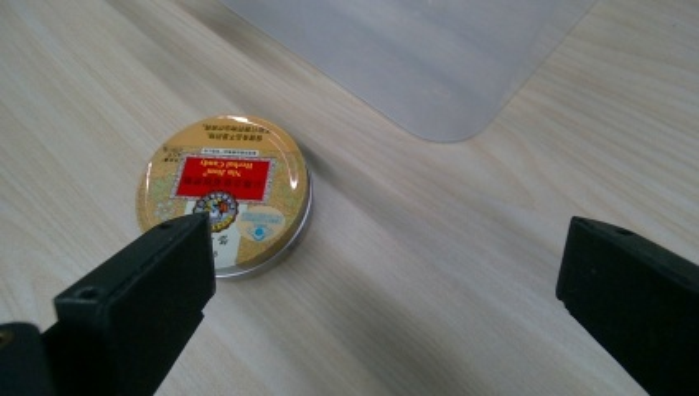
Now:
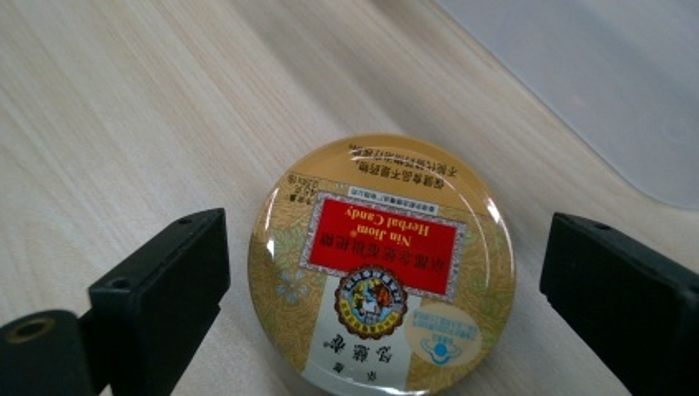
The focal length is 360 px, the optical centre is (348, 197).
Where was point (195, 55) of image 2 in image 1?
[113, 95]
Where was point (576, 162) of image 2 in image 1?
[374, 124]
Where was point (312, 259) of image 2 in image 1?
[178, 193]
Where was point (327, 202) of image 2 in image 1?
[188, 159]
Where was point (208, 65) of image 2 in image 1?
[123, 100]
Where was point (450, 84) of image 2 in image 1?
[288, 89]
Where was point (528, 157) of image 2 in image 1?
[342, 126]
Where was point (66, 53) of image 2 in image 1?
[21, 105]
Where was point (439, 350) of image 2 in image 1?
[258, 232]
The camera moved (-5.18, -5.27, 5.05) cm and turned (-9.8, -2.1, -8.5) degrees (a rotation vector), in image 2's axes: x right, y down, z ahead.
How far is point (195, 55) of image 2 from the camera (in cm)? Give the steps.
In image 1: (113, 95)
Lens distortion: small
Corrected for the turn = (113, 95) rotated by (9.8, 2.1, 8.5) degrees = (138, -8)
Disparity in y = -8 − 55 = -63 px
Pixels from centre = -8 − 197 = -205 px
Depth = (focal length × move down − pixels from centre × move ahead) ÷ disparity = (360 × (-5.27) − (-205) × 5.05) ÷ (-63) = (-1897.2 − (-1035.25)) ÷ (-63) = -861.95 ÷ (-63) = 13.7 cm
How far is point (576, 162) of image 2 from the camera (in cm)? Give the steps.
In image 1: (374, 124)
Lens distortion: small
Corrected for the turn = (374, 124) rotated by (9.8, 2.1, 8.5) degrees = (405, 63)
Disparity in x = 405 − 576 = -171 px
Pixels from centre = 405 − 348 = 57 px
Depth = (focal length × move right − pixels from centre × move ahead) ÷ disparity = (360 × (-5.18) − 57 × 5.05) ÷ (-171) = (-1864.8 − 287.85) ÷ (-171) = -2152.65 ÷ (-171) = 12.6 cm
